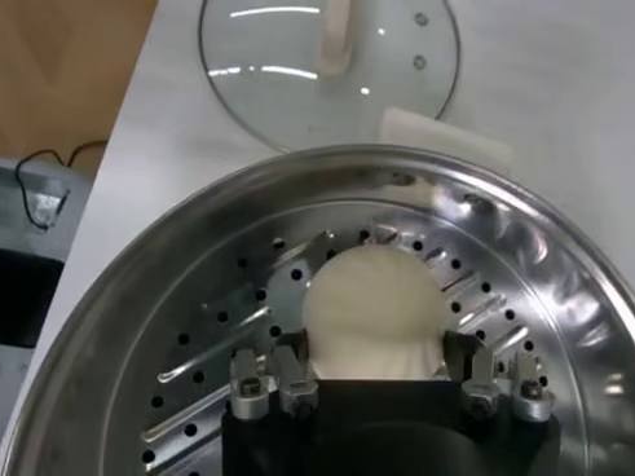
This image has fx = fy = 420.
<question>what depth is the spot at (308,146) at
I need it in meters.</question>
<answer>0.433 meters</answer>
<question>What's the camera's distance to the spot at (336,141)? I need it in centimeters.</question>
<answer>43.6 centimeters</answer>
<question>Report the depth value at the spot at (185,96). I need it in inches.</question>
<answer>17.7 inches</answer>
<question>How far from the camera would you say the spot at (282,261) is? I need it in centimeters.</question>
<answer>27.6 centimeters</answer>
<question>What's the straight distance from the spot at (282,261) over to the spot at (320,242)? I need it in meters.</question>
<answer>0.027 meters</answer>
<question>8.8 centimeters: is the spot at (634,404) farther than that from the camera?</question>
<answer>yes</answer>
